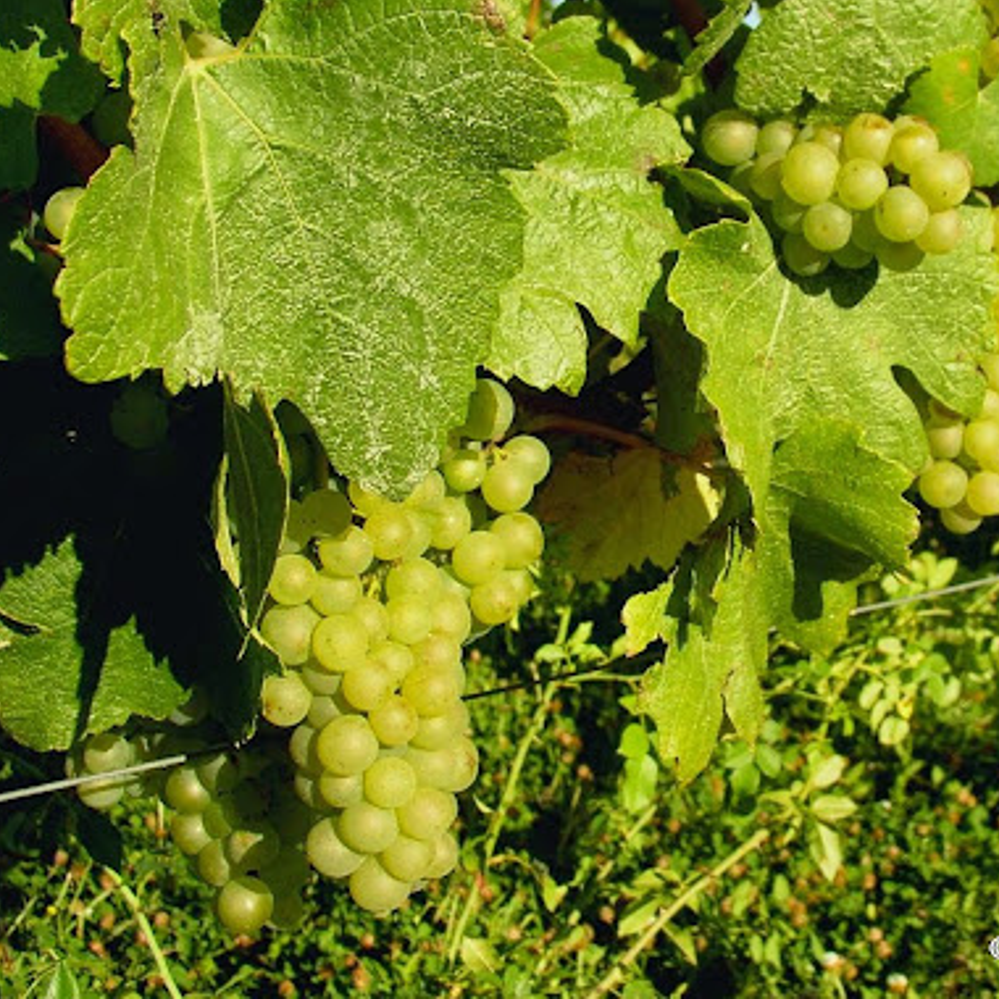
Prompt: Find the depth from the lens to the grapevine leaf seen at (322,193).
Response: Approx. 18.6 inches

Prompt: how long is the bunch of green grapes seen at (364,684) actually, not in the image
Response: Approx. 6.0 inches

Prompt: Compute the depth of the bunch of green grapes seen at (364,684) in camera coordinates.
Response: Approx. 21.4 inches

